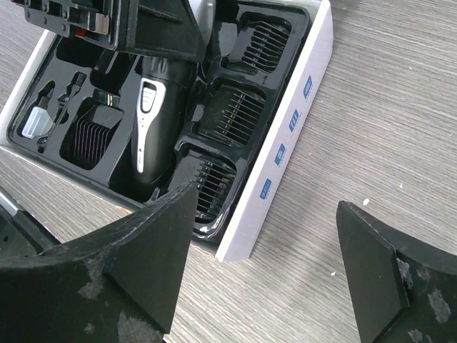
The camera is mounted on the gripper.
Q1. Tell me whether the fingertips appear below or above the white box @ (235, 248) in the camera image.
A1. above

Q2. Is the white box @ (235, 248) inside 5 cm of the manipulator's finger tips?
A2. no

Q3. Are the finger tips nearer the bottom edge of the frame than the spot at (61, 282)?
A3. no

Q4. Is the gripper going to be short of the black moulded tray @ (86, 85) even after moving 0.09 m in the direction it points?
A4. yes

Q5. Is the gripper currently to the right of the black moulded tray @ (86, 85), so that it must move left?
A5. yes

